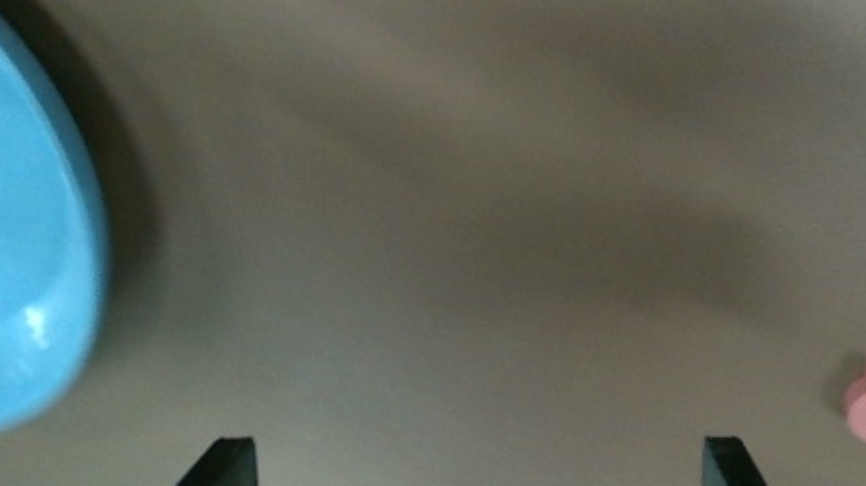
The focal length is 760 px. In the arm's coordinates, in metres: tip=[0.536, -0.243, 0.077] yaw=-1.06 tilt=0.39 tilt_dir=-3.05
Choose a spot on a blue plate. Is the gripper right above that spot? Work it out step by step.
Blue plate: at (2, 207)
Going straight down, the gripper lands at: (539, 253)
Offset right in the image ≈ -0.188 m
Offset up in the image ≈ 0.007 m
Image right, in the arm's axes = (cos(yaw), sin(yaw)) = (cos(-1.06), sin(-1.06)) = (0.489, -0.872)
Image up, in the arm's axes = (-sin(yaw), cos(yaw)) = (0.872, 0.489)
Move = offset right · image right + offset up · image up = -0.188 · (0.489, -0.872) + 0.007 · (0.872, 0.489) = (-0.086, 0.167) m
Goal = tip + move = (0.536, -0.243) + (-0.086, 0.167) = (0.450, -0.076) m
Distance to move = √((-0.086)² + 0.167²) = 0.188 m
Lined up (within 0.02 m)? 0.188 ≥ 0.02, so no
